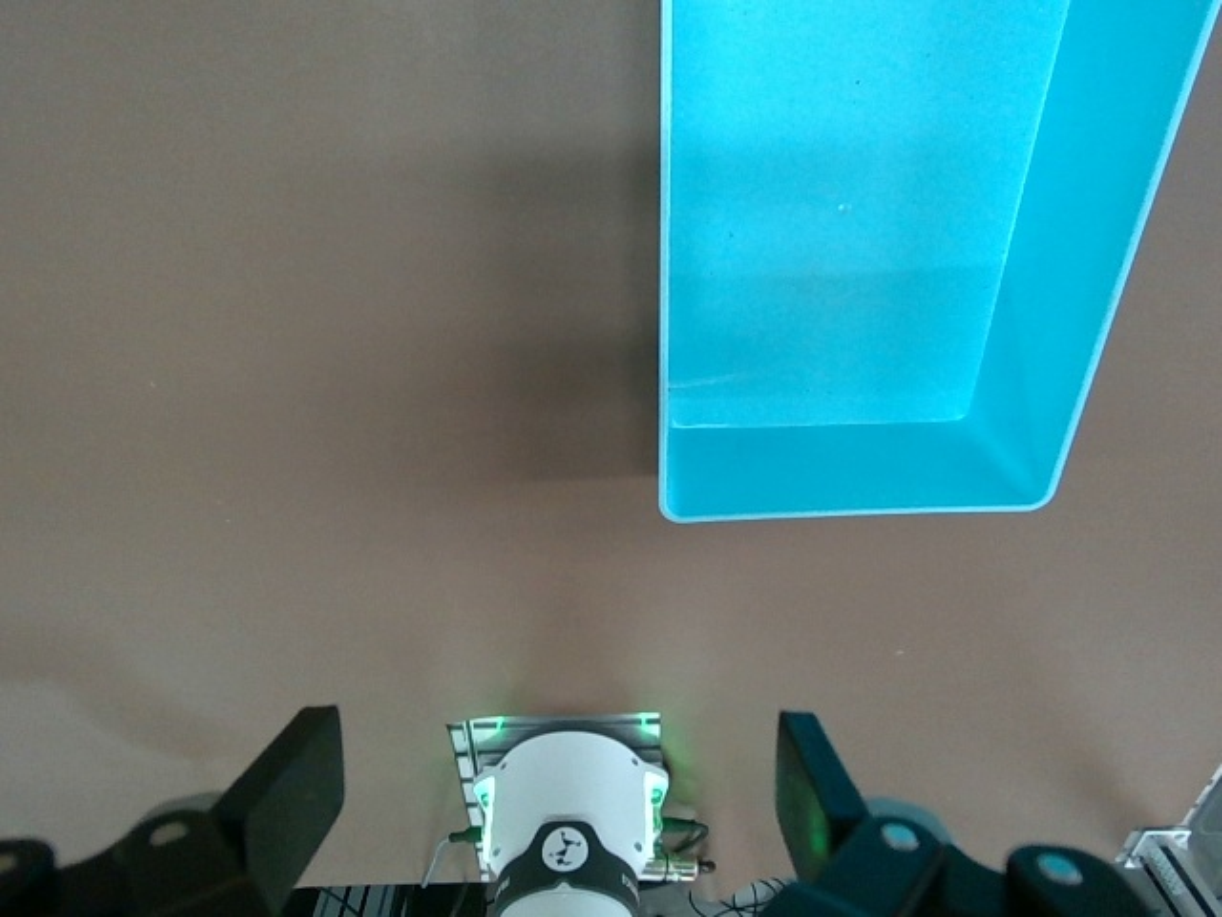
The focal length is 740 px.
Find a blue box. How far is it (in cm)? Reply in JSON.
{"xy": [909, 182], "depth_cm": 44.6}
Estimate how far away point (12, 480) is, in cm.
53.0
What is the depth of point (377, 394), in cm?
50.4
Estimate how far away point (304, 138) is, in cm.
42.1
